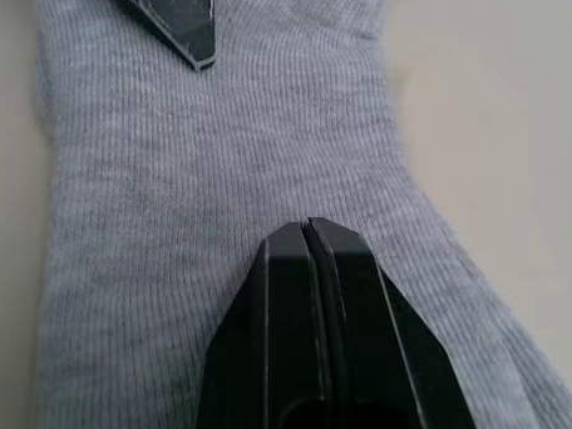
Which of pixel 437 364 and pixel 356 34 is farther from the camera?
pixel 356 34

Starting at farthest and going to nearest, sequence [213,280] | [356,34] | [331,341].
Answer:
[356,34]
[213,280]
[331,341]

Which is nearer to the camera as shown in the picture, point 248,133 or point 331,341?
point 331,341

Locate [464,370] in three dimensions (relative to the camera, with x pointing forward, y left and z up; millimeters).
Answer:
(85, -30, -27)

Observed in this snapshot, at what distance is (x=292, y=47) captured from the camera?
0.122 metres

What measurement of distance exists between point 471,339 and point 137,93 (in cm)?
8.2

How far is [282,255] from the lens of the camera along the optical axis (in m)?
0.074

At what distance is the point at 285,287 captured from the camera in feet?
0.225

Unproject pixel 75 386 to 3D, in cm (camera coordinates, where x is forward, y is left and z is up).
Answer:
(7.6, 3.2, -2.7)

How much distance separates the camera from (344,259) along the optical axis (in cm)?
7.3

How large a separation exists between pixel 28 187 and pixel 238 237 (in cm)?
4.4

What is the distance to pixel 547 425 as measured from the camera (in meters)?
0.085

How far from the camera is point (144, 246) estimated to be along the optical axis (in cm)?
8.9

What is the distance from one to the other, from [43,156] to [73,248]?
0.027m

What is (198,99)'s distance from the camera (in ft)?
0.359

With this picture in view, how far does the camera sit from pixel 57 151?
0.320ft

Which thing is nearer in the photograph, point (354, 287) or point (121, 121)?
point (354, 287)

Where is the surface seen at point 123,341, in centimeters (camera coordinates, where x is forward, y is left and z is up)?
(7.9, 2.6, -2.0)

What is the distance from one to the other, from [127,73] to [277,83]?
3.4cm

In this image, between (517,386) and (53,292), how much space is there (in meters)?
0.080

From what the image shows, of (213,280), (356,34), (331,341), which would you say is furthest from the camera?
(356,34)

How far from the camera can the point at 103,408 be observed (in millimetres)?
75
